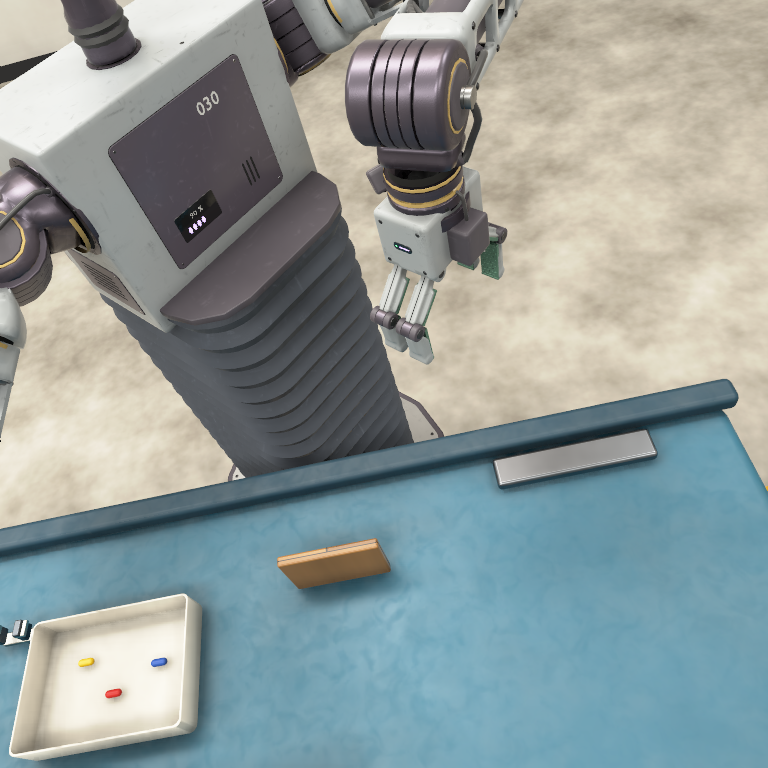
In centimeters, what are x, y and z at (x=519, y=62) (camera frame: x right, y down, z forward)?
(64.3, -152.5, 305.3)

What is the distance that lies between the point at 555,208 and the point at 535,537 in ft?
6.09

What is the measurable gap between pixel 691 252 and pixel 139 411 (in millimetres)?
1974

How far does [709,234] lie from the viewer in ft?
7.25

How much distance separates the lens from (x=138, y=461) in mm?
2126

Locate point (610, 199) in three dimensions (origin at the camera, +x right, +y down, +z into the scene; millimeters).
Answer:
(846, -689, 2403)

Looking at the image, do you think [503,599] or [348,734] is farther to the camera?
[503,599]

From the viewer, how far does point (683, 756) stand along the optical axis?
0.69 m

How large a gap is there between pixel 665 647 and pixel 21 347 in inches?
32.67

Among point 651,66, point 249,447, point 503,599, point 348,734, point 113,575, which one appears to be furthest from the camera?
point 651,66

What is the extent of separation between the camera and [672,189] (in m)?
2.37

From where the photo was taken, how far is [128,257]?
79.4 centimetres

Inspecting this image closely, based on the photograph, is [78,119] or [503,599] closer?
[78,119]

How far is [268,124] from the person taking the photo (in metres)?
0.88

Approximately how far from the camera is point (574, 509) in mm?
864

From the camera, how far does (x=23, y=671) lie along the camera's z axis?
883 mm

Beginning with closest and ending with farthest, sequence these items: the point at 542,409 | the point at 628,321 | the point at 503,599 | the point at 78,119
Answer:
the point at 78,119, the point at 503,599, the point at 542,409, the point at 628,321

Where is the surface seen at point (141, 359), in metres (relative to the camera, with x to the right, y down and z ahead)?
(-0.904, -0.091, 2.398)

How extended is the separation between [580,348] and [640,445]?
121.2cm

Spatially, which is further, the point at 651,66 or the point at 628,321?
the point at 651,66

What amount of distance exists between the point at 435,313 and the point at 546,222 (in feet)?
1.89

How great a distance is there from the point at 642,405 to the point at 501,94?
2443 millimetres

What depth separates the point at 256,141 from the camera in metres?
0.87
